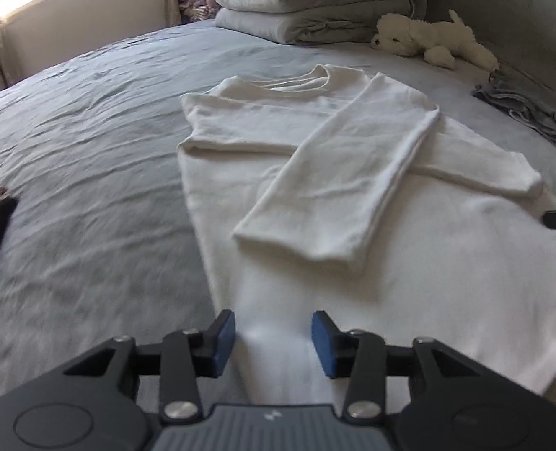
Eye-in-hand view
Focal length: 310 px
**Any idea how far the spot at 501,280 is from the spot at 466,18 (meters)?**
around 0.891 meters

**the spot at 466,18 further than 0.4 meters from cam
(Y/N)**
Y

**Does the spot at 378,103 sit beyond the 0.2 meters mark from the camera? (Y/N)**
Y

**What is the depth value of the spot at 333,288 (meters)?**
around 0.174 meters

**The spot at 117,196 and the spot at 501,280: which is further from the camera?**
the spot at 117,196

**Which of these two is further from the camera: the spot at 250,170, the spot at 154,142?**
the spot at 154,142

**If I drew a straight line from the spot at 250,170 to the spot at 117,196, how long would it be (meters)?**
around 0.118 meters

